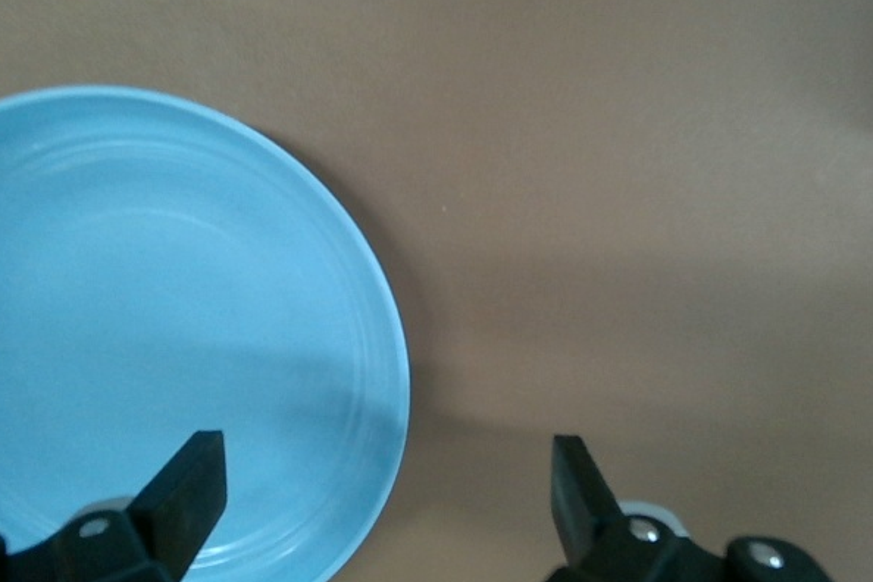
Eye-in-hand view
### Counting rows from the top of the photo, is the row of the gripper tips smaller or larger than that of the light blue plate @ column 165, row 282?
larger

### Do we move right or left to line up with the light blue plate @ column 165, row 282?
left

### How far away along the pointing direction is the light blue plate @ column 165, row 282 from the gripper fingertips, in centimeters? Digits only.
5

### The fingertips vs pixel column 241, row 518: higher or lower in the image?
higher

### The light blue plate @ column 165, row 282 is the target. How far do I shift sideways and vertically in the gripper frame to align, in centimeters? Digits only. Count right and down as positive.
(-9, -4)

